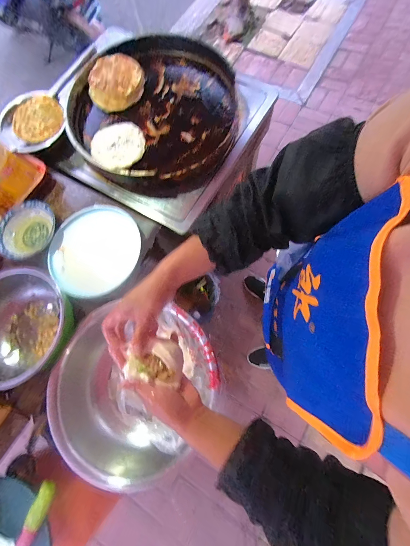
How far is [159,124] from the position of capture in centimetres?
83.3

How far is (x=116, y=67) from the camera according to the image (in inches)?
32.36

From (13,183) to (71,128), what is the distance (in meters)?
0.243

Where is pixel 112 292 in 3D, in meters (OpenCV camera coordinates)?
(-0.253, 0.055, 0.697)

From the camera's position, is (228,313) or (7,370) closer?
(7,370)

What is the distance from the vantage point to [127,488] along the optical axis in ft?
1.616

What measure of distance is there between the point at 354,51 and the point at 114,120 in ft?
7.511

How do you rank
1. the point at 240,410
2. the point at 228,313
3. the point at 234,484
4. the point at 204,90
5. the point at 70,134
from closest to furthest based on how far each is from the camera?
the point at 234,484 < the point at 70,134 < the point at 204,90 < the point at 240,410 < the point at 228,313

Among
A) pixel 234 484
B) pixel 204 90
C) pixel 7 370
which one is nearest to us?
pixel 234 484

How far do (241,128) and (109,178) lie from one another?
1.577 ft

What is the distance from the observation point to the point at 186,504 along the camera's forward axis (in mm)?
1189

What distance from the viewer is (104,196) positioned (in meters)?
0.805

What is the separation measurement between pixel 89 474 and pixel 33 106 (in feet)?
3.439

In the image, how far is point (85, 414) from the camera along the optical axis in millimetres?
656

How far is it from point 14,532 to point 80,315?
0.504 metres

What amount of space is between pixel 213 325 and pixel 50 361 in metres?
0.859

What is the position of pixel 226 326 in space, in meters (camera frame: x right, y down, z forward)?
(0.115, 0.284, 1.348)

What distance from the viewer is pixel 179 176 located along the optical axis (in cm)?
75.7

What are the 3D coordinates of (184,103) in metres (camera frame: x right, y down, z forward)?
(-0.071, -0.572, 0.854)

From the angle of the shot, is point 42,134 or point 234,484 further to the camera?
point 42,134

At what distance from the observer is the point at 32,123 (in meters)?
0.844

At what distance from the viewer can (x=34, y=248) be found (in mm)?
726
